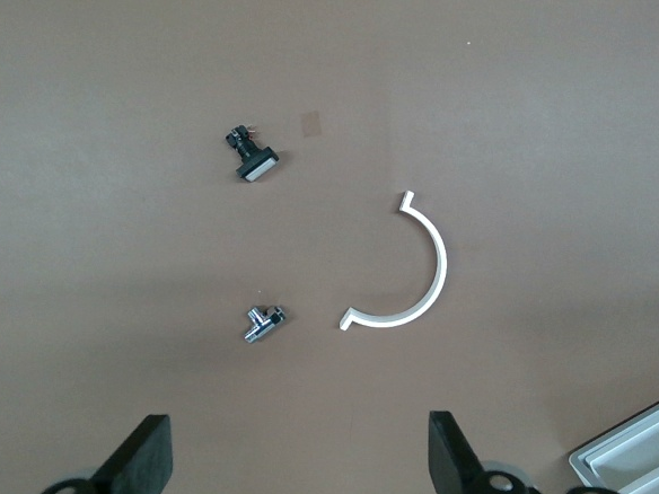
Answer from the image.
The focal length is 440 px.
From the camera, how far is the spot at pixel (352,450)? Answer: 59 cm
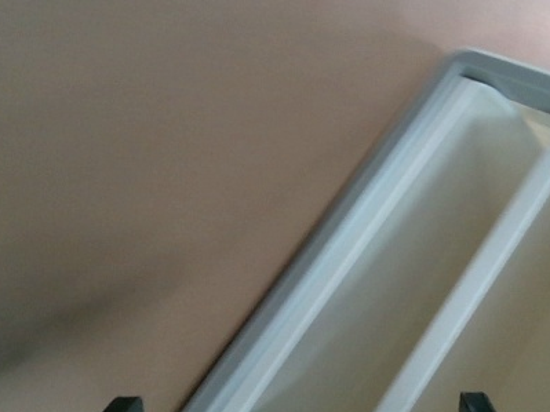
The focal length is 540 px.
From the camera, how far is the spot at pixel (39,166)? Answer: 16 cm
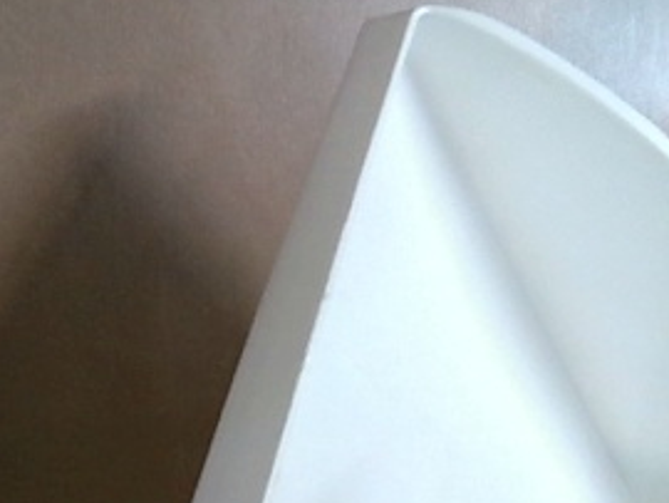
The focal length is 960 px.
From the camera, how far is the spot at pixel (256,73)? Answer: 27 cm
